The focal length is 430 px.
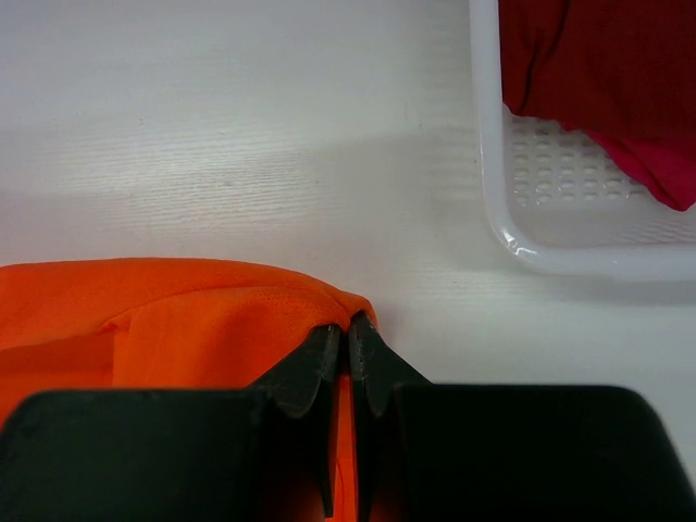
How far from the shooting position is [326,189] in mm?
319

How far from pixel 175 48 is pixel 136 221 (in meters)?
0.137

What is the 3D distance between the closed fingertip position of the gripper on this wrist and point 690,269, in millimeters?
176

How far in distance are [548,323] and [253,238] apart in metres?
0.224

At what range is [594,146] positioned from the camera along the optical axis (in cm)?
30.3

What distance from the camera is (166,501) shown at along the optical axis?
0.029m

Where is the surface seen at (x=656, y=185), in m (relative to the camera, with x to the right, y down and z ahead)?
(0.207, -0.049, 0.281)

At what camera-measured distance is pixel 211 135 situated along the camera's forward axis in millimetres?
326

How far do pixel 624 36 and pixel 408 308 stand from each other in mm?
206

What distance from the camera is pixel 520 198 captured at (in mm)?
309

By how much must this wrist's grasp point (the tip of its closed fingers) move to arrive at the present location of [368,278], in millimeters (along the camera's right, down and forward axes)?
(18, -6, 167)

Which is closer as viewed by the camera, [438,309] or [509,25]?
[509,25]

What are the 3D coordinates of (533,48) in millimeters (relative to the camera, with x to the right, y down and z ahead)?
(111, -123, 248)

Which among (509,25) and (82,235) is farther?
(82,235)

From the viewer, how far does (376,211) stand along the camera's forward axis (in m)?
0.316

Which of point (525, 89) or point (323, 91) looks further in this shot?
point (323, 91)

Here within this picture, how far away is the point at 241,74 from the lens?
32.5 centimetres

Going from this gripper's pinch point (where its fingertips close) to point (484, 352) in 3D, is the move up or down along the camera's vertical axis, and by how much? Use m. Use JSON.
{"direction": "down", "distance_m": 0.047}

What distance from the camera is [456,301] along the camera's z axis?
1.022ft

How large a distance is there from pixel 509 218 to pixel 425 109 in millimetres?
140

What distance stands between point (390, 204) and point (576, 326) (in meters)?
0.160

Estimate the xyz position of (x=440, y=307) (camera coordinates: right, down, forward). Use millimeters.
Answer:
(70, 35, 312)

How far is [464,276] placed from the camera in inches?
12.25

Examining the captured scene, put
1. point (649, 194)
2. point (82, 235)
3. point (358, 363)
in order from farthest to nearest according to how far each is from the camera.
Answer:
point (82, 235), point (649, 194), point (358, 363)

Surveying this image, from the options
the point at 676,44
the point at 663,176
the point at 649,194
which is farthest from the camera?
the point at 649,194

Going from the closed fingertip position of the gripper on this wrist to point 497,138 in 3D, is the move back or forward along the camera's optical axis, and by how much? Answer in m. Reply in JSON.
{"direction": "forward", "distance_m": 0.062}

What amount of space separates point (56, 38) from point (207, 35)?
0.123 meters
